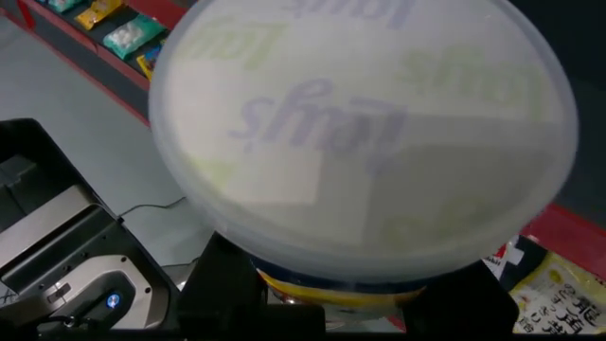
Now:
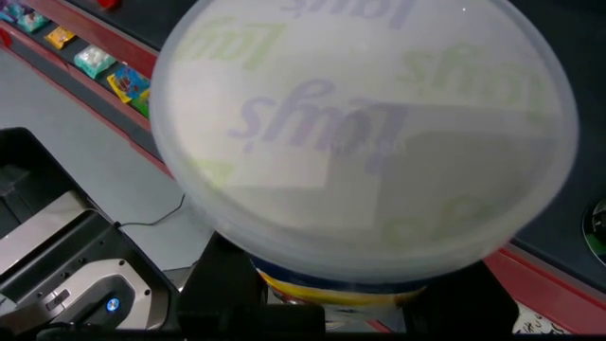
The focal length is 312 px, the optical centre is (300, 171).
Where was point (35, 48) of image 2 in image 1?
[65, 29]
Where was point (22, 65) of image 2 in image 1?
[43, 47]
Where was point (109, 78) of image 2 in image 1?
[138, 58]
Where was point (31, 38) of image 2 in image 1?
[62, 19]
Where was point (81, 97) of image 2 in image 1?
[101, 80]
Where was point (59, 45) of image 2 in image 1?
[88, 27]
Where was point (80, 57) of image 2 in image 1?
[110, 38]
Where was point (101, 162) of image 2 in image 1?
[117, 145]
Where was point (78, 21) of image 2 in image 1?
out of view
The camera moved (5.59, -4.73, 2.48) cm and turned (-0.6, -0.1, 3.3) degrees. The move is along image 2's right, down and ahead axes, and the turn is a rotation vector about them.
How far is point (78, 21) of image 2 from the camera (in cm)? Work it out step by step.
In image 1: out of view, so can't triangulate
Estimated depth ≈ 44.9 cm
